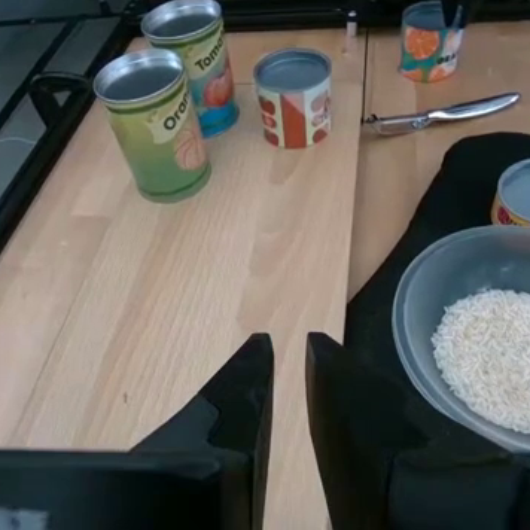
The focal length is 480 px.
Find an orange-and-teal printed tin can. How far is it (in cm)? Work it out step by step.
Position in the image: (430, 37)
Opposite edges: (402, 40), (460, 42)
Apparent size = √((460 − 402)² + (42 − 40)²) = 58 px
True size ≈ 6.0 cm
Depth = focal length × true size / apparent size = 480 × 6.0 / 58 = 49.7 cm
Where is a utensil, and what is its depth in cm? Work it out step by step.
Position in the image: (396, 125)
Opposite edges: (370, 127), (514, 103)
Apparent size = √((514 − 370)² + (127 − 103)²) = 146 px
True size ≈ 15.0 cm
Depth = focal length × true size / apparent size = 480 × 15.0 / 146 = 49.3 cm
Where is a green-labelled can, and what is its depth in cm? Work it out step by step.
Position in the image: (142, 91)
Opposite edges: (128, 54), (191, 194)
Apparent size = √((191 − 128)² + (194 − 54)²) = 154 px
True size ≈ 11.7 cm
Depth = focal length × true size / apparent size = 480 × 11.7 / 154 = 36.5 cm
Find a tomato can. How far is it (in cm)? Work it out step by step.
Position in the image: (291, 73)
Opposite edges: (293, 48), (293, 148)
Apparent size = 148 − 48 = 100 px
True size ≈ 8.3 cm
Depth = focal length × true size / apparent size = 480 × 8.3 / 100 = 39.8 cm
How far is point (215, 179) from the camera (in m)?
0.418
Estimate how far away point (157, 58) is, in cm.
36.2
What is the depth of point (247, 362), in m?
0.088
